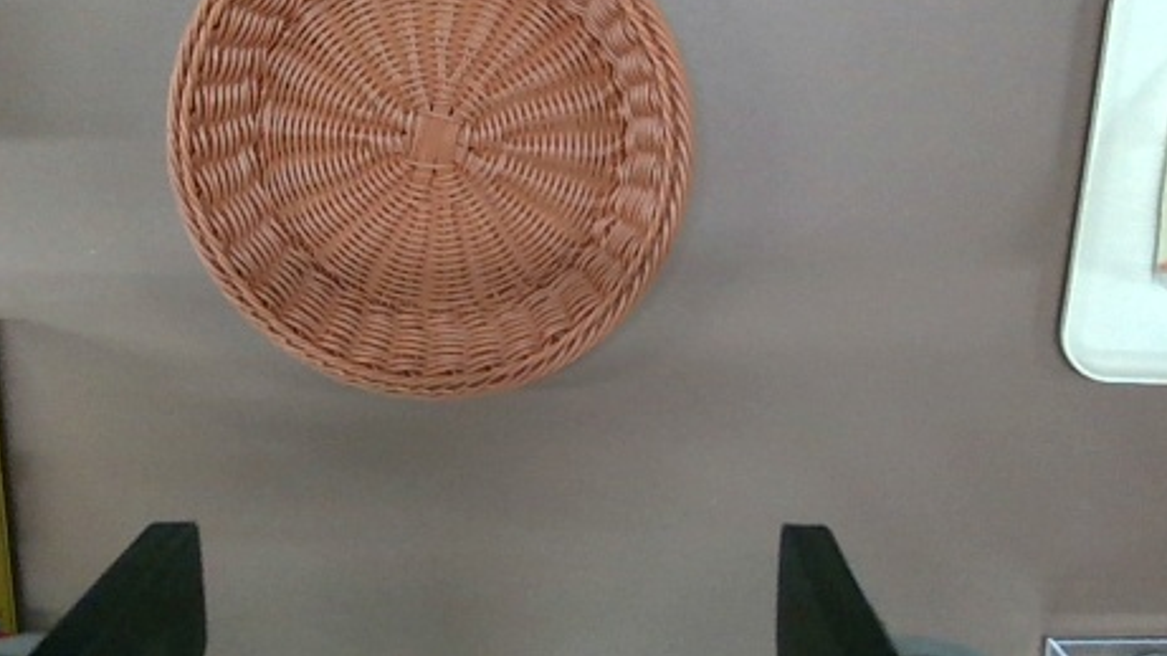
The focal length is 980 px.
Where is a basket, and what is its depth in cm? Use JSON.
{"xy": [431, 130], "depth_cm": 58.9}
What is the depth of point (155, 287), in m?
0.619
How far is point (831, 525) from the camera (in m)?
0.652
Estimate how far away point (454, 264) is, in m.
0.604
